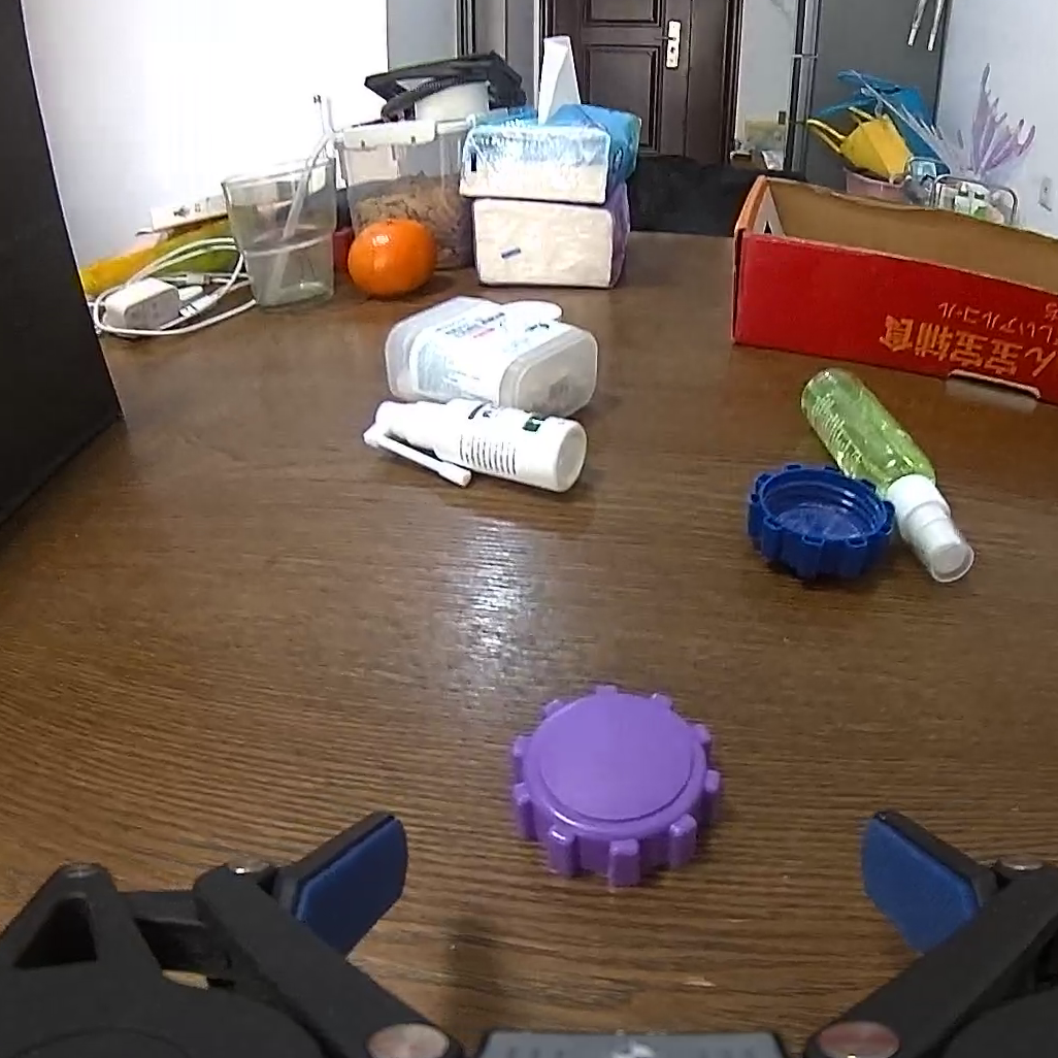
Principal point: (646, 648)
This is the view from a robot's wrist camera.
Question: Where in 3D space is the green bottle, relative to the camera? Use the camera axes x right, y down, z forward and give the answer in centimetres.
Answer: (8.9, -9.5, 31.4)

